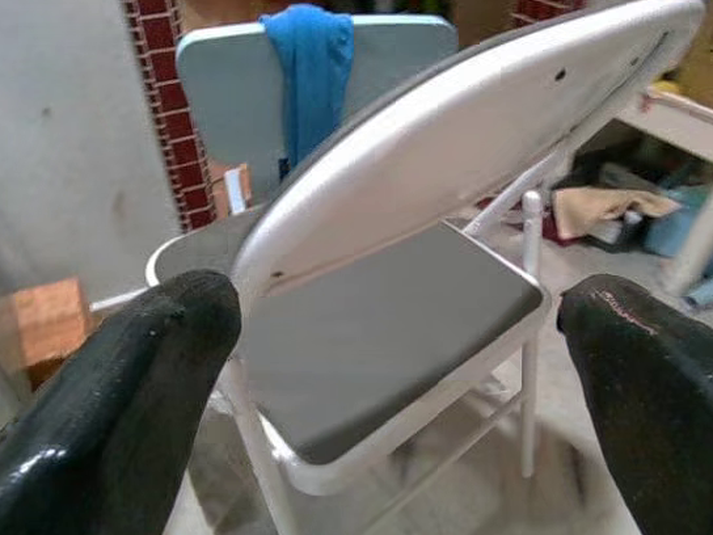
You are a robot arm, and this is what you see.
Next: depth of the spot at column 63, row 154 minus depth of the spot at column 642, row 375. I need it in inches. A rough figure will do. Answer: 31
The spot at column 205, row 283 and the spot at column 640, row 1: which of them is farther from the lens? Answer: spot at column 640, row 1
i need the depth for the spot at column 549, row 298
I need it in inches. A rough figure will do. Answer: 25
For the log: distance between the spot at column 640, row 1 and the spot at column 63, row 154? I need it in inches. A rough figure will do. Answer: 34
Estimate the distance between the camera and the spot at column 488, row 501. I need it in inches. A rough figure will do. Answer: 34
